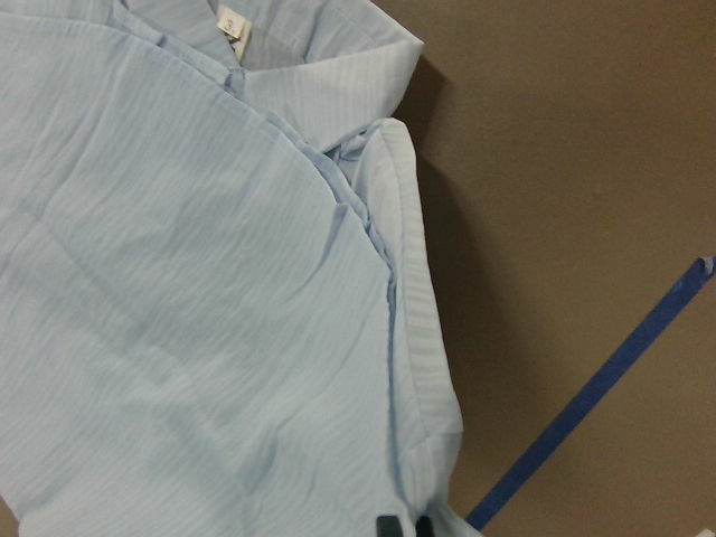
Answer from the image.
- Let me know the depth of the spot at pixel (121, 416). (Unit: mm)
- 340 millimetres.
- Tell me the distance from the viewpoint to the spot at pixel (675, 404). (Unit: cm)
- 24.6 centimetres.
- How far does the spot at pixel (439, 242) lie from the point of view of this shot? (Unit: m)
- 0.272 metres.
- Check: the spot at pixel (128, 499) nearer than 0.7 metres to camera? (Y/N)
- Y.
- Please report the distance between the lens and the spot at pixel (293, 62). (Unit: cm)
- 28.6 centimetres.
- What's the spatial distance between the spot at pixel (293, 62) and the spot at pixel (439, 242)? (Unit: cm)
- 12.8 centimetres.
